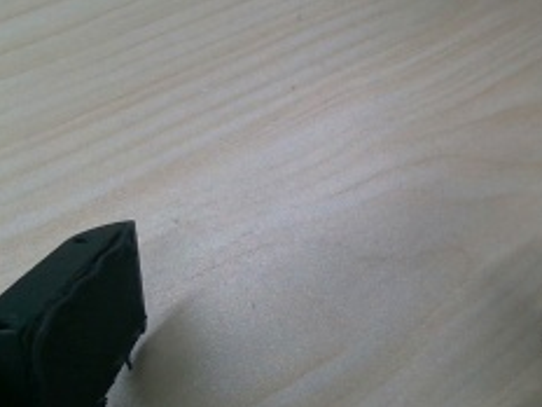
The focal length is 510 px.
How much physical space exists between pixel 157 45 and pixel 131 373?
9.2 centimetres

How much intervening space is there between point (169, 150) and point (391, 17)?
7.4 cm

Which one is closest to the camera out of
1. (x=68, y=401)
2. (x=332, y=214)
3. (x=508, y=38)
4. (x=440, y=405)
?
(x=68, y=401)

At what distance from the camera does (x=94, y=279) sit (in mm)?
75

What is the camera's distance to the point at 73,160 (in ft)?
0.426

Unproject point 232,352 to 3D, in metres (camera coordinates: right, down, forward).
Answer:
(-0.008, 0.030, 0.101)

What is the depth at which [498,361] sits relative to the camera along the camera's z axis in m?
0.094

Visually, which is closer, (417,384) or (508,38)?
(417,384)

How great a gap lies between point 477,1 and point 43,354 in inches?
5.69

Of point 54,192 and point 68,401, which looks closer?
point 68,401

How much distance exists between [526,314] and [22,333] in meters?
0.089

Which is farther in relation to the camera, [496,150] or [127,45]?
[127,45]

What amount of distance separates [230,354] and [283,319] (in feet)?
0.042

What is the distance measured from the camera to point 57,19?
0.520 feet

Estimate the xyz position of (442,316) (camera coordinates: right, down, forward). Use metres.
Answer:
(0.035, 0.023, 0.100)

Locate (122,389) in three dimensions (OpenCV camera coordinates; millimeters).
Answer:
(-29, 36, 99)

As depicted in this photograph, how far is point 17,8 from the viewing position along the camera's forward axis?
0.536 ft

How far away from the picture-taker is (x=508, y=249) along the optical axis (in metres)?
0.106

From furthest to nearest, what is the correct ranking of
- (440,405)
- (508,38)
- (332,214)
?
1. (508,38)
2. (332,214)
3. (440,405)

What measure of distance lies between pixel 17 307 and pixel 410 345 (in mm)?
69

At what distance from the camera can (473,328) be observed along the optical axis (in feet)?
0.321

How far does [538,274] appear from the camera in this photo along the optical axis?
102 mm

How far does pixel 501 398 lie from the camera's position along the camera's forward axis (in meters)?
0.091
